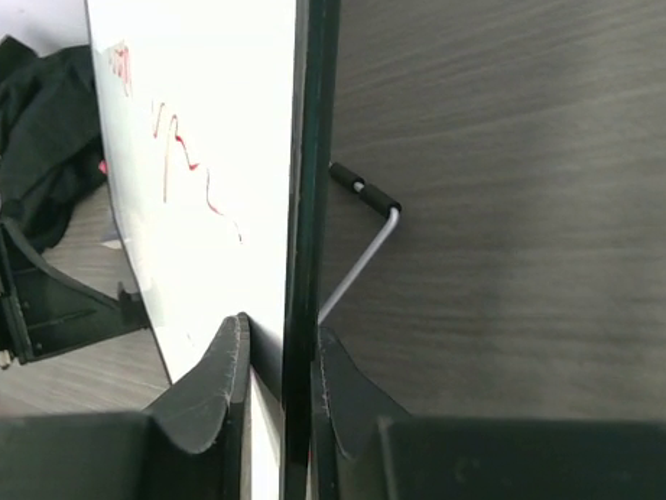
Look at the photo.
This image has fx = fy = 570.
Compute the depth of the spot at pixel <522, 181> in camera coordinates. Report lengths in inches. 10.3 inches
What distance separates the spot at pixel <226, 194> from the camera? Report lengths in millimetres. 147 millimetres
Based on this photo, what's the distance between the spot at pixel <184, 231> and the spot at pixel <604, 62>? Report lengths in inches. 7.7 inches
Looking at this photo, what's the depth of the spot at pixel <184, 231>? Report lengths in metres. 0.204 metres
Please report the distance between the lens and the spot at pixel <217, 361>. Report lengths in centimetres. 11.0 centimetres
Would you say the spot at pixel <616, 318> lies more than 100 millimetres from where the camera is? yes
